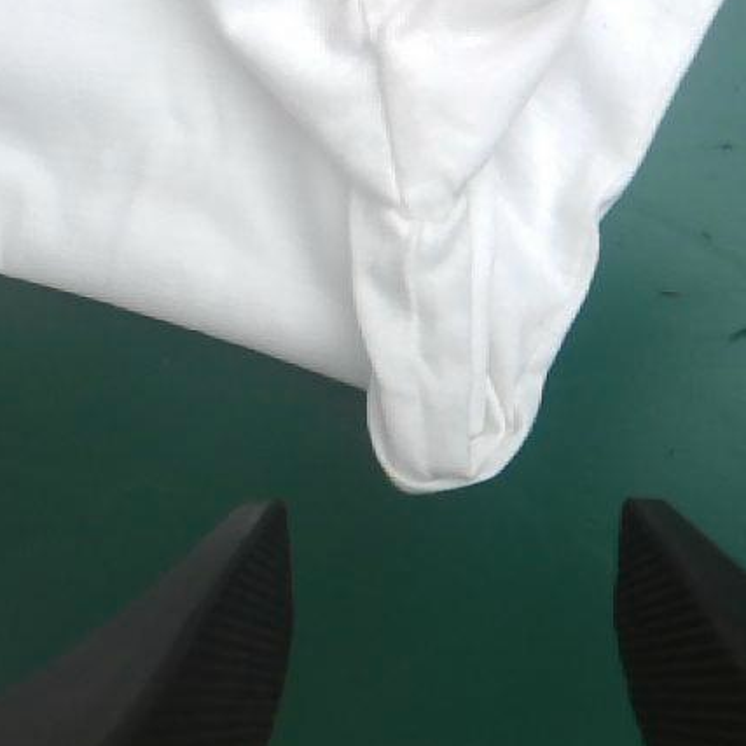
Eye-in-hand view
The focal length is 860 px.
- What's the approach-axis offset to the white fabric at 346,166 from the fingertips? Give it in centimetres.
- Around 8.9 centimetres forward.
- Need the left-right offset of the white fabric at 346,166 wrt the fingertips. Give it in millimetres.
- Should be 22 millimetres left.
